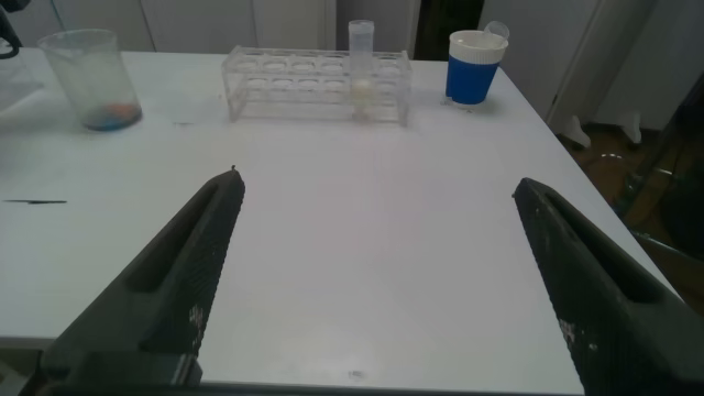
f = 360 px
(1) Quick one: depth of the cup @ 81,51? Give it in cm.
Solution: 39.5 cm
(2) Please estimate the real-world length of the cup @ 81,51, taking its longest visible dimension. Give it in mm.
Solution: 121 mm
